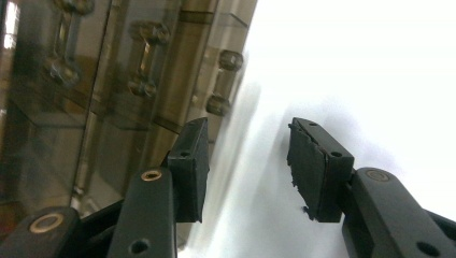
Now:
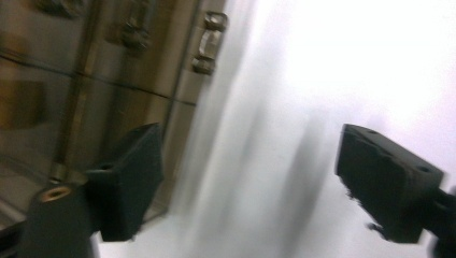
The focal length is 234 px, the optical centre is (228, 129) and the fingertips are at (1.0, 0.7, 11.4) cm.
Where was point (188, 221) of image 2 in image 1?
[204, 252]
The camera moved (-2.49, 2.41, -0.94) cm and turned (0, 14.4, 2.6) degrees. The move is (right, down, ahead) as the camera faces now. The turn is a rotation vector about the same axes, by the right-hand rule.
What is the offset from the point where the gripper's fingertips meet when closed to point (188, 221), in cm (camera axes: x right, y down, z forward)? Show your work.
Same point in image 1: (204, 252)
Lens distortion: small
Without the rotation = (204, 252) rotated by (0, -14.4, -2.6) degrees = (148, 261)
Disparity in x = 148 − 188 = -40 px
Pixels from centre = 148 − 228 = -80 px
Depth = (focal length × move right − pixels from centre × move ahead) / disparity = (234 × (-2.49) − (-80) × (-0.94)) / (-40) = (-582.66 − 75.2) / (-40) = -657.86 / (-40) = 16.4 cm
Right of the camera = (x − centre x) × depth / focal length = (188 − 228) × 16.4 / 234 = -2.8 cm
Down from the camera = (y − centre y) × depth / focal length = (221 − 129) × 16.4 / 234 = 6.4 cm
Offset = (right, down, depth) − fingertips = (-2.8, 6.4, 16.4) − (1.0, 0.7, 11.4) = (-3.8, 5.7, 5.0) cm
Would closing now pinch that exact spot? no
